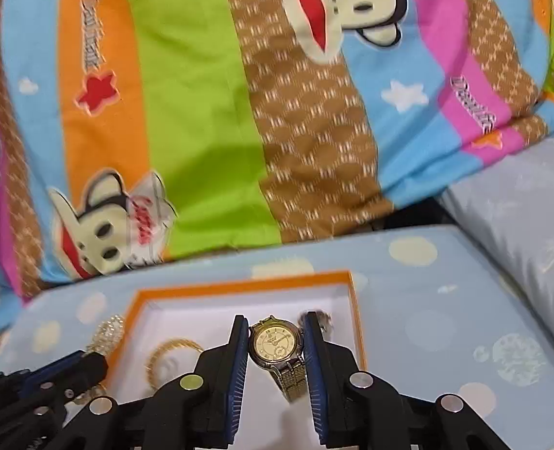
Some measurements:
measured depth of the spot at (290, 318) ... 25.0 cm
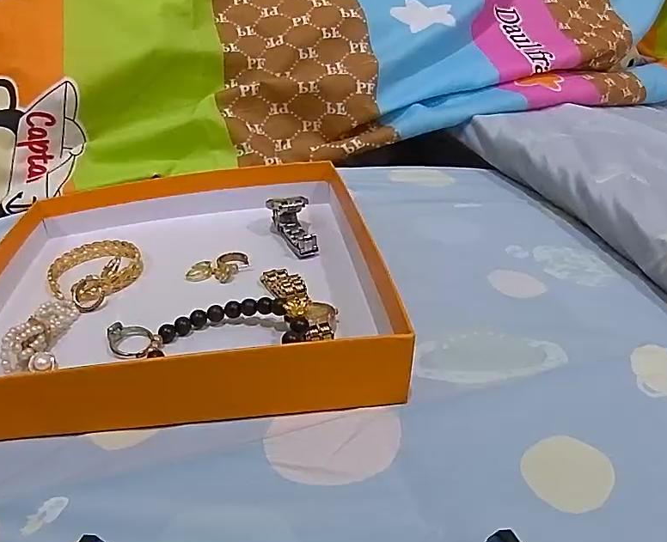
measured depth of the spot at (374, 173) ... 42.6 cm
